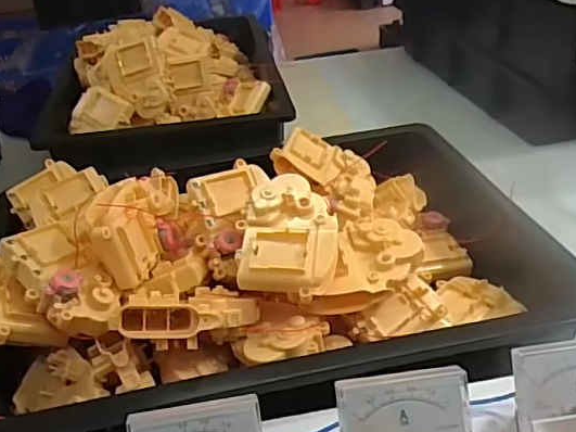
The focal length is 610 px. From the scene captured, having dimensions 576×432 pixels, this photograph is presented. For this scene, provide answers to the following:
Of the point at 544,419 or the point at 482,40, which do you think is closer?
the point at 544,419

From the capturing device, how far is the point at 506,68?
79.6cm

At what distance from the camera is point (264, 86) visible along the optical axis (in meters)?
0.779

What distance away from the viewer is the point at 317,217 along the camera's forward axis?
0.453 meters

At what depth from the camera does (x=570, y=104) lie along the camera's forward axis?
72.6 cm

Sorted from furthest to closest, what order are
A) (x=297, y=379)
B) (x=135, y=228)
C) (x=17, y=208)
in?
(x=17, y=208)
(x=135, y=228)
(x=297, y=379)

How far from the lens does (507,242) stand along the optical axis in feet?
1.746

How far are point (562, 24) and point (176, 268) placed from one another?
50.3cm

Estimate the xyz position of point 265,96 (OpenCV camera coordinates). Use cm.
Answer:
(-3.0, -15.4, 77.6)

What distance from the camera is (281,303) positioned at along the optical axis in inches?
18.03

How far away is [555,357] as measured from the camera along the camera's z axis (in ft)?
1.042

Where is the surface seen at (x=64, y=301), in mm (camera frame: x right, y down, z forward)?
(-156, 60, 414)

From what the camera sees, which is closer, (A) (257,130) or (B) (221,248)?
(B) (221,248)

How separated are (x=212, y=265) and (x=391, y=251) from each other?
0.137 metres

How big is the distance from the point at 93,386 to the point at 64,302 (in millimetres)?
63

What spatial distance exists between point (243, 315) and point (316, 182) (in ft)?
0.614

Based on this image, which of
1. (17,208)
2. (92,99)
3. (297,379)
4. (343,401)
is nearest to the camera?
(343,401)

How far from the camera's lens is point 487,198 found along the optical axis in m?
0.544

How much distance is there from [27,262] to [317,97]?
0.652 metres

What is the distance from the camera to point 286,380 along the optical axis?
350mm

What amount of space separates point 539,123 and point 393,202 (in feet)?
1.072

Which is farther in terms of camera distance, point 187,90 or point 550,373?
point 187,90

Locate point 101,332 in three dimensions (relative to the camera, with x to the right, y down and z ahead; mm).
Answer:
(-135, 84, 429)
